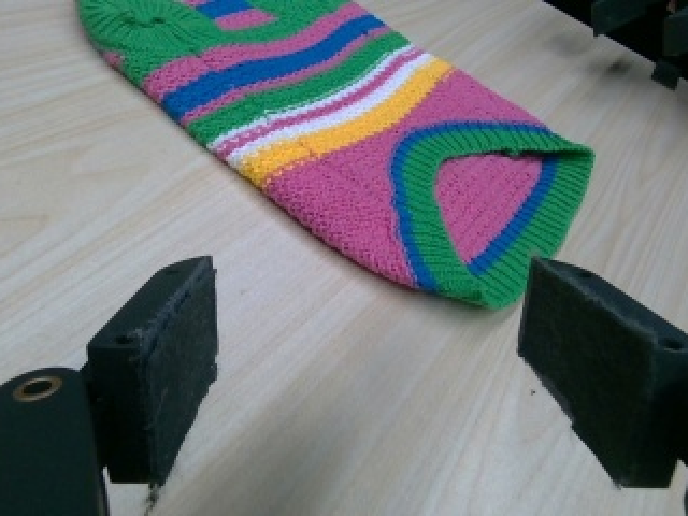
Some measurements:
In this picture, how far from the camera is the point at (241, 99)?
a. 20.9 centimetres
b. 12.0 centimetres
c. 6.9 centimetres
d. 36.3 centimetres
a
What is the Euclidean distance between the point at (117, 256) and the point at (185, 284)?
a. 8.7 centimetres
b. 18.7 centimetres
a
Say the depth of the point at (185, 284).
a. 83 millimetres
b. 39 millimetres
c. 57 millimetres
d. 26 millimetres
a
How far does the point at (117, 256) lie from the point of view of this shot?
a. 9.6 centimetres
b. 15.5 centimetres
b
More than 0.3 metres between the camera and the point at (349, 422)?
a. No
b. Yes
a
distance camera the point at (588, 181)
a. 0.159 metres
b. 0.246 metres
b
